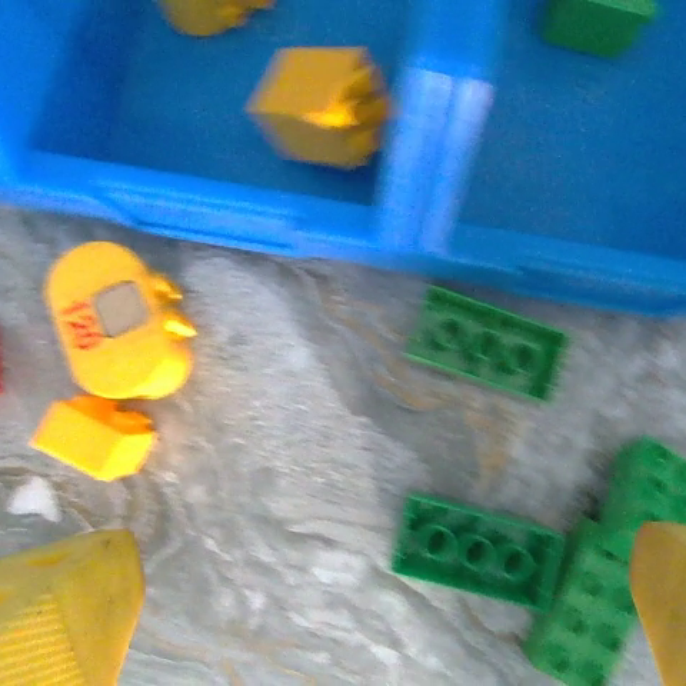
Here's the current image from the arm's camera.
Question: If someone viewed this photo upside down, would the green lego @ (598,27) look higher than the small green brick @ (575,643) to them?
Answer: No

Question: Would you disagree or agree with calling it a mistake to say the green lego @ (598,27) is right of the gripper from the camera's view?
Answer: Disagree

